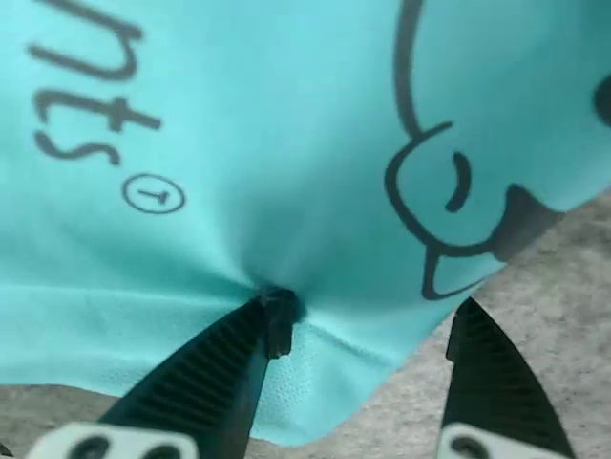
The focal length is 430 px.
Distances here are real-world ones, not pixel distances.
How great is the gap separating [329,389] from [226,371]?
0.065 meters

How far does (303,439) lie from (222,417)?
0.309 feet

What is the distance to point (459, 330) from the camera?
4.18 inches

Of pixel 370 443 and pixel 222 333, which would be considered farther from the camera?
pixel 370 443

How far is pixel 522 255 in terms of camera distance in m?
0.108

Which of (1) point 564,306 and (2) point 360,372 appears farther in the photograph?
(2) point 360,372

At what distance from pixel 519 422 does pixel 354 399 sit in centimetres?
8.1

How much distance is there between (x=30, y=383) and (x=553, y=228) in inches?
6.62

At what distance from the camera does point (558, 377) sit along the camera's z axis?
0.150 meters

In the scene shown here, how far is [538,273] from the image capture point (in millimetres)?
112

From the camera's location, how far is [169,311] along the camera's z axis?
0.141m

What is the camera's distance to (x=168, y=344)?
14.3 centimetres

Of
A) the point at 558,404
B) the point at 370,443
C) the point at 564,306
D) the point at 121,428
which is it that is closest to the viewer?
the point at 121,428

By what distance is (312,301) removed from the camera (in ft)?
0.437

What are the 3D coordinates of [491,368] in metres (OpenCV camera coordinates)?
(0.038, 0.030, 0.093)

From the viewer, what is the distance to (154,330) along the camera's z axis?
0.143 meters

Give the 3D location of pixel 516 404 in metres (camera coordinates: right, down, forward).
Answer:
(0.039, 0.034, 0.084)

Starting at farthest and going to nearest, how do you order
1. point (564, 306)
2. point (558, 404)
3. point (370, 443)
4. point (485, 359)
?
point (370, 443)
point (558, 404)
point (564, 306)
point (485, 359)

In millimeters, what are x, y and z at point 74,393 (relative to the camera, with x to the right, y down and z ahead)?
(-80, 54, 143)

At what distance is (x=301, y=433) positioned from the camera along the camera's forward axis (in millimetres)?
164

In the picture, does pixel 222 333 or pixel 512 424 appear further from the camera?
pixel 222 333

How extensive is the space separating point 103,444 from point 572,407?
0.169 metres
